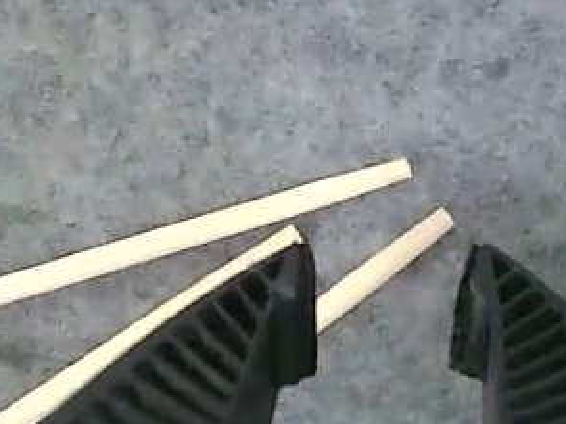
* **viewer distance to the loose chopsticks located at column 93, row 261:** 18.0 centimetres.
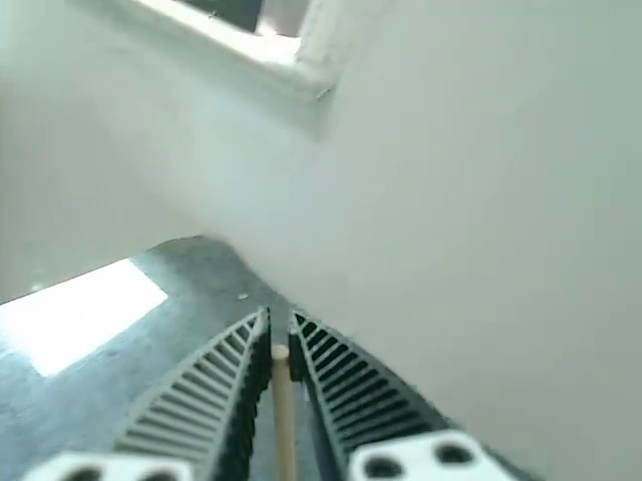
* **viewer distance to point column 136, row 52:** 63.7 centimetres.
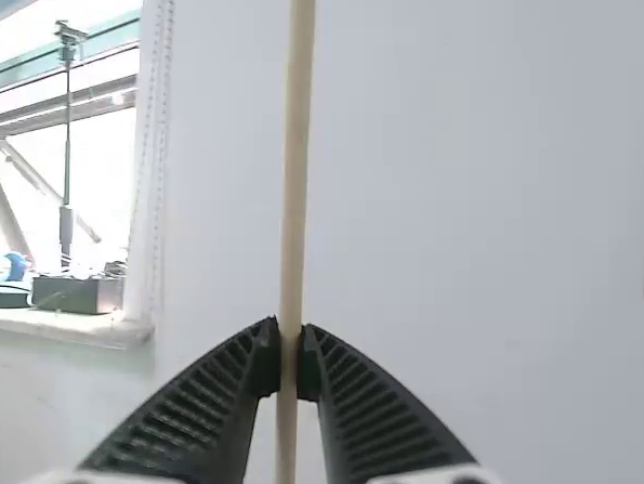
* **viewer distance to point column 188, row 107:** 67.4 centimetres.
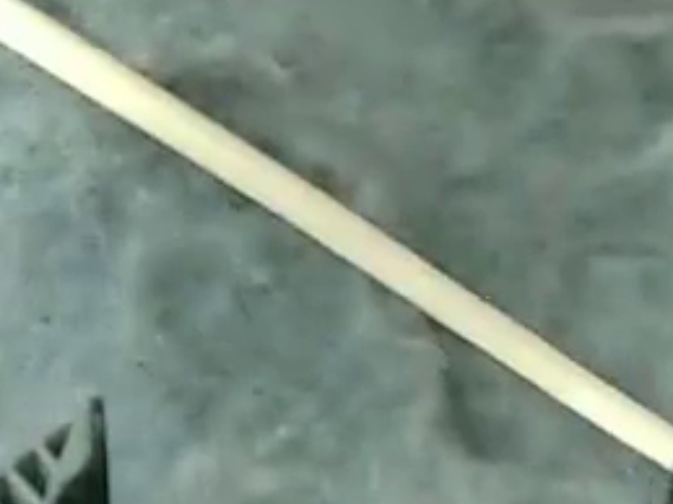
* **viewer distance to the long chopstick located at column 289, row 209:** 15.1 centimetres.
